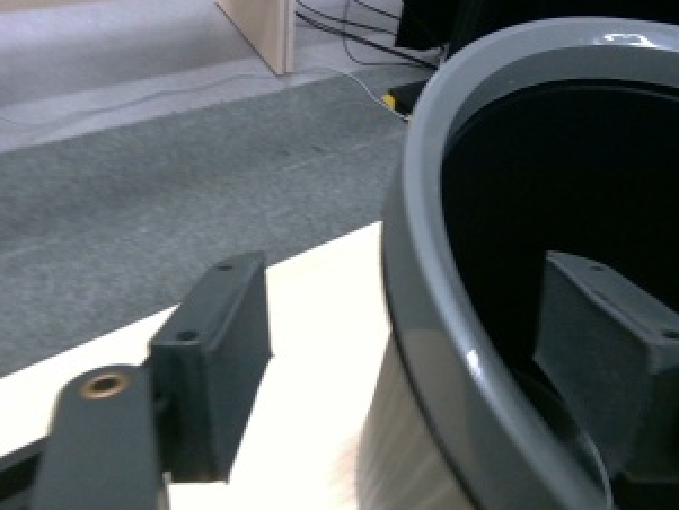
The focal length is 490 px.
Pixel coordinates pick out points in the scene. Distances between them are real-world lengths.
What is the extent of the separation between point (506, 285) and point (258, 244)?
3.413ft

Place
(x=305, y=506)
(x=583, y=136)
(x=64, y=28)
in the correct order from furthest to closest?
(x=64, y=28)
(x=305, y=506)
(x=583, y=136)

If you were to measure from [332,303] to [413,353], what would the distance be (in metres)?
0.324

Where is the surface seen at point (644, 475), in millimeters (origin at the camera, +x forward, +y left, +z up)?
(73, -48, -34)

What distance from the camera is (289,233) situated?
4.268 feet

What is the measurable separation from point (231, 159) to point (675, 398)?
1.460 metres

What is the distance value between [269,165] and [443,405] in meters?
1.395

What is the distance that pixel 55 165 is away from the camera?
1354 millimetres

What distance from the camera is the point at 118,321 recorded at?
1.097m

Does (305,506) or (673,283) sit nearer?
(673,283)

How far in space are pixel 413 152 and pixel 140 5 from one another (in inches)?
84.59

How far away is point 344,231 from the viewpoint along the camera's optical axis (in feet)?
4.357

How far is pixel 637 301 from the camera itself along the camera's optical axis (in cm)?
8.0

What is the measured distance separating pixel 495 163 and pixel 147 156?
1360 mm

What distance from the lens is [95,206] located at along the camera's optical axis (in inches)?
50.59

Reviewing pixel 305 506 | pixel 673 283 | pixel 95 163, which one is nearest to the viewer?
pixel 673 283

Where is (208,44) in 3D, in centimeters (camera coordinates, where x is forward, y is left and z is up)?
(181.5, 47.7, 77.2)

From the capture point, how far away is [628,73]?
0.727 ft

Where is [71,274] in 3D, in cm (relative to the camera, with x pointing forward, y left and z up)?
(115.7, 61.6, -4.4)

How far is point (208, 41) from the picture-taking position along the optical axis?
1.822m

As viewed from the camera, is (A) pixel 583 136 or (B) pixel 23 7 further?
(B) pixel 23 7

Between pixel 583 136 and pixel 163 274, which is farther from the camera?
pixel 163 274

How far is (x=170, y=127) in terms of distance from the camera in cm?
150.7
